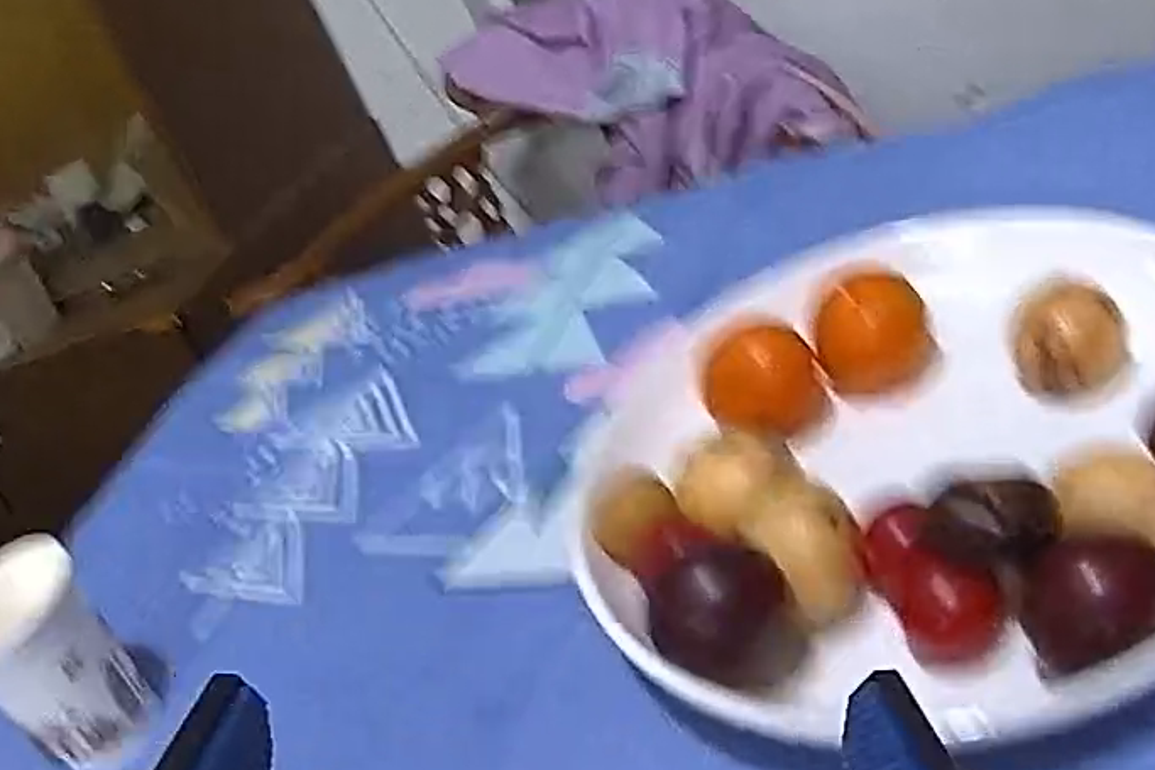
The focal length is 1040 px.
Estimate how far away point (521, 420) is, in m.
0.49
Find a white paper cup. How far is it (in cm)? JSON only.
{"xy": [61, 655], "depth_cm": 37.3}
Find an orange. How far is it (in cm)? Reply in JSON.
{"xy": [766, 379], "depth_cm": 37.4}
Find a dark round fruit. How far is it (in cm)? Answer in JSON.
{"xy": [1094, 594], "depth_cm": 23.0}
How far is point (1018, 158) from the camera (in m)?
0.49
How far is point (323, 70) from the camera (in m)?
1.46
